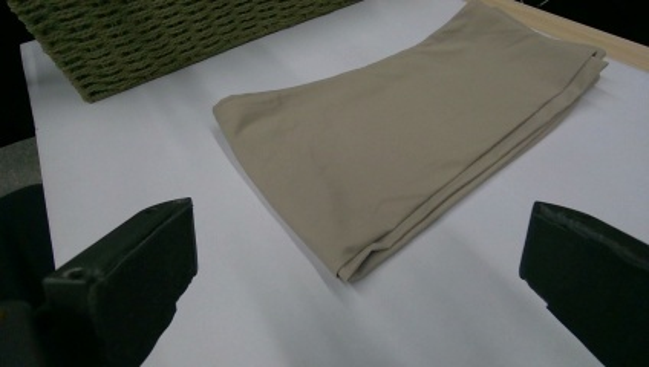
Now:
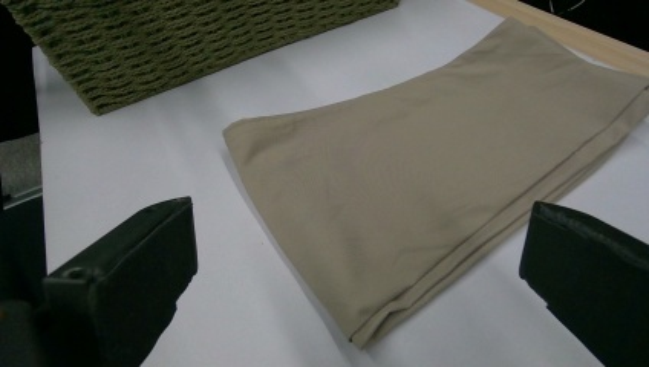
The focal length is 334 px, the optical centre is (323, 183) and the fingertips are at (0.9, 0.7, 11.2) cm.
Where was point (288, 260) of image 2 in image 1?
[278, 216]
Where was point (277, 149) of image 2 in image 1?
[265, 121]
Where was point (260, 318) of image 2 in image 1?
[254, 266]
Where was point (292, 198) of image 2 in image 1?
[280, 162]
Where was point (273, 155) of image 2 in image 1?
[261, 126]
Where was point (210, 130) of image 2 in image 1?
[200, 110]
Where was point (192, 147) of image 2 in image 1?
[183, 126]
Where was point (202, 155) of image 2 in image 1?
[193, 132]
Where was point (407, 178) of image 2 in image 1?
[385, 141]
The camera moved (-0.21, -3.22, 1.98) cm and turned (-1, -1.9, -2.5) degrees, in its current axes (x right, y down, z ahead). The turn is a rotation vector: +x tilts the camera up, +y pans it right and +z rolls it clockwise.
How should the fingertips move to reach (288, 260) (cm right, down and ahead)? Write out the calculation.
In image 1: (278, 216)
Lens distortion: small
With the camera's turn undone = (278, 216) rotated by (1, 1.9, 2.5) degrees = (288, 208)
Disparity in y = 208 - 260 = -52 px
Pixels from centre = 208 - 183 = 25 px
Depth = (focal length * move down - pixels from centre * move ahead) / disparity = (334 * (-3.22) - 25 * 1.98) / (-52) = (-1075.48 - 49.5) / (-52) = -1124.98 / (-52) = 21.6 cm
Right of the camera = (x - centre x) * depth / focal length = (288 - 323) * 21.6 / 334 = -2.3 cm
Down from the camera = (y - centre y) * depth / focal length = (260 - 183) * 21.6 / 334 = 5.0 cm
Offset = (right, down, depth) - fingertips = (-2.3, 5.0, 21.6) - (0.9, 0.7, 11.2) = (-3.2, 4.3, 10.4) cm
Between the fingers? no
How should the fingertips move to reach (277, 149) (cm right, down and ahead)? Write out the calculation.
In image 1: (265, 121)
Lens distortion: small
With the camera's turn undone = (265, 121) rotated by (1, 1.9, 2.5) degrees = (279, 113)
Disparity in y = 113 - 149 = -36 px
Pixels from centre = 113 - 183 = -70 px
Depth = (focal length * move down - pixels from centre * move ahead) / disparity = (334 * (-3.22) - (-70) * 1.98) / (-36) = (-1075.48 - (-138.6)) / (-36) = -936.88 / (-36) = 26.0 cm
Right of the camera = (x - centre x) * depth / focal length = (277 - 323) * 26.0 / 334 = -3.6 cm
Down from the camera = (y - centre y) * depth / focal length = (149 - 183) * 26.0 / 334 = -2.6 cm
Offset = (right, down, depth) - fingertips = (-3.6, -2.6, 26.0) - (0.9, 0.7, 11.2) = (-4.5, -3.3, 14.8) cm
Between the fingers? no
